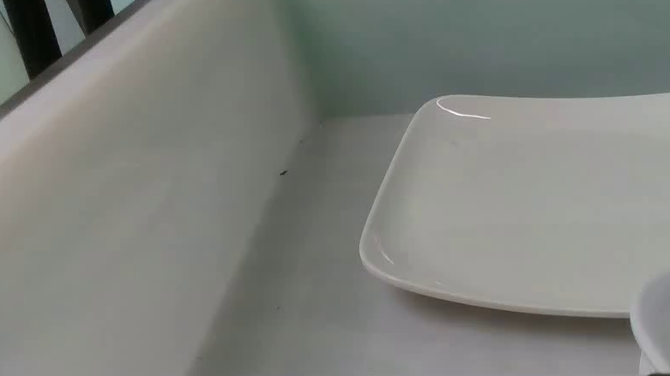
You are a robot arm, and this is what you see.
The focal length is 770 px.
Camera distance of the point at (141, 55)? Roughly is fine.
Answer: 384 mm
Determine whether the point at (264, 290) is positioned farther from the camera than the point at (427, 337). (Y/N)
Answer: Y
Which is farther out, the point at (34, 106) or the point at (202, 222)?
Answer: the point at (202, 222)
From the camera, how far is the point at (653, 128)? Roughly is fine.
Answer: 482 mm
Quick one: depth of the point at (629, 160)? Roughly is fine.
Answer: 458 mm
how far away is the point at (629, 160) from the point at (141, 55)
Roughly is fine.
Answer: 283 mm
